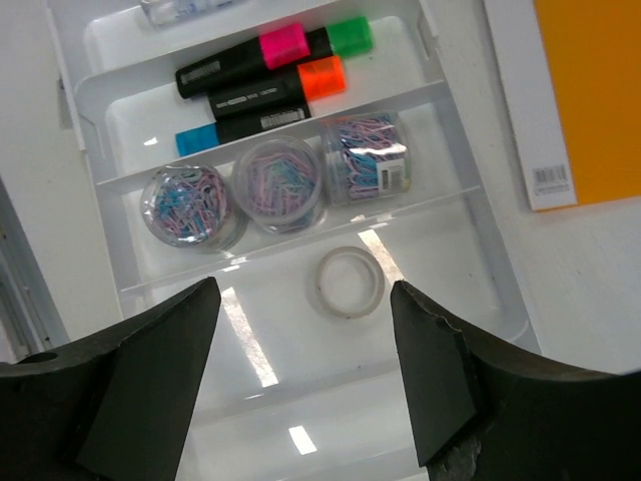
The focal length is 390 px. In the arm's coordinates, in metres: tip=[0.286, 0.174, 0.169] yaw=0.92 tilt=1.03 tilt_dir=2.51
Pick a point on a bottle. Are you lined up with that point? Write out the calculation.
Bottle: pixel (158, 17)
Going straight down, the gripper lands at: (318, 295)
Error right in the image: about -0.130 m
Error up in the image: about 0.222 m
Image right, in the arm's axes = (cos(yaw), sin(yaw)) = (cos(0.92), sin(0.92)) = (0.606, 0.796)
Image up, in the arm's axes = (-sin(yaw), cos(yaw)) = (-0.796, 0.606)
Move = error right * image right + error up * image up = -0.130 * (0.606, 0.796) + 0.222 * (-0.796, 0.606) = (-0.255, 0.031) m
Target = tip + move = (0.286, 0.174) + (-0.255, 0.031) = (0.031, 0.205) m
Length of the move = sqrt((-0.255)^2 + 0.031^2) = 0.257 m
Lined up (within 0.02 m)? 0.257 >= 0.02, so no
